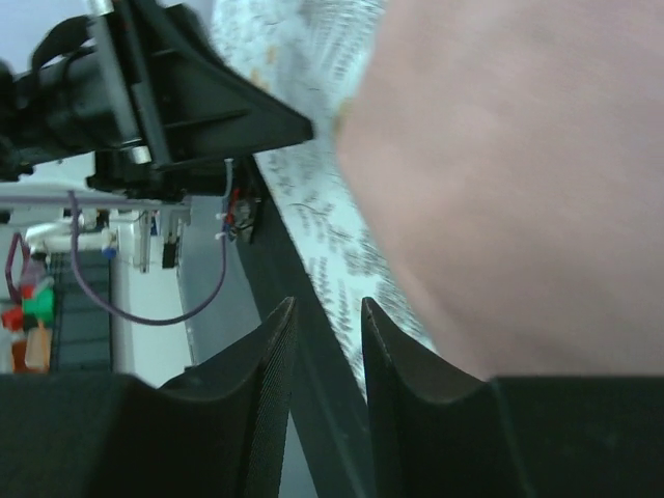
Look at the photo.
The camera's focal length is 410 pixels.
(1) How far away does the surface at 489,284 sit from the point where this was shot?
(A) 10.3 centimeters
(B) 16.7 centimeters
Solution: (B) 16.7 centimeters
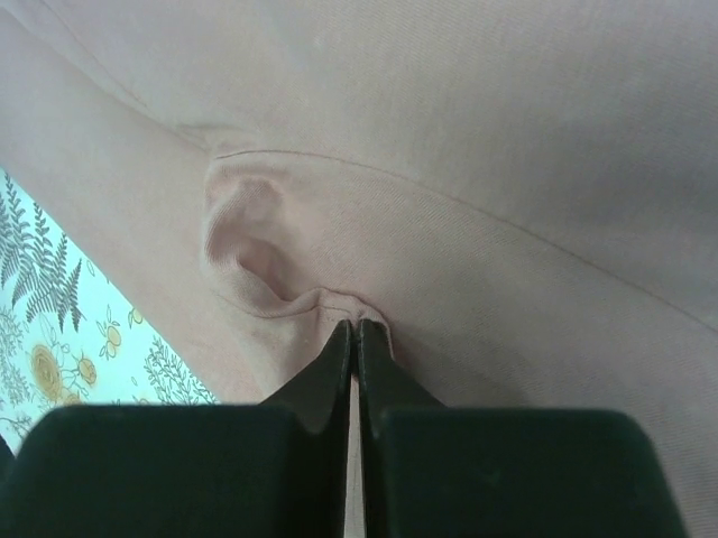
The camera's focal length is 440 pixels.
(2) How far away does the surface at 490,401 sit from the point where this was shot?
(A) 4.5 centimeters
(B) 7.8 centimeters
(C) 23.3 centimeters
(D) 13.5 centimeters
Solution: (D) 13.5 centimeters
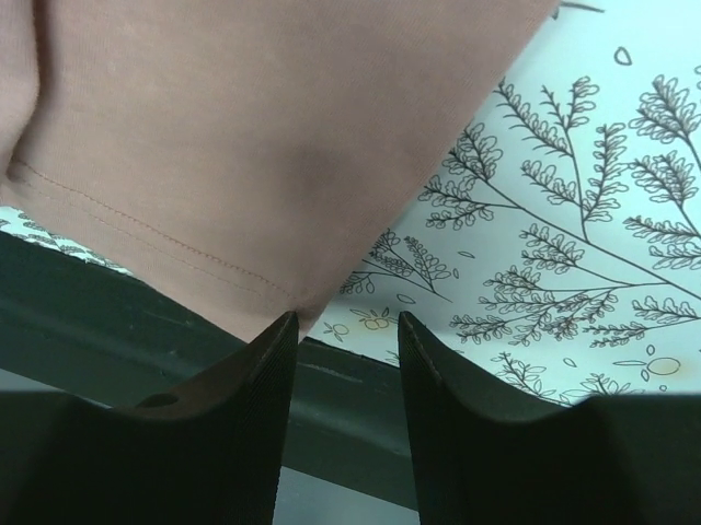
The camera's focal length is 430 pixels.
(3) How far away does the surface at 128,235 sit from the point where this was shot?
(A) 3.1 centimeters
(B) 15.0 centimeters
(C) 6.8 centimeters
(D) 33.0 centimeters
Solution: (B) 15.0 centimeters
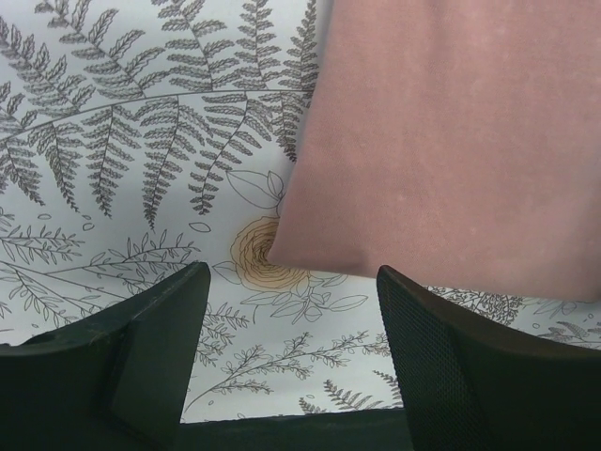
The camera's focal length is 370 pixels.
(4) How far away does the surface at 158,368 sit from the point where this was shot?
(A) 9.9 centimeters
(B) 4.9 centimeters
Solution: (A) 9.9 centimeters
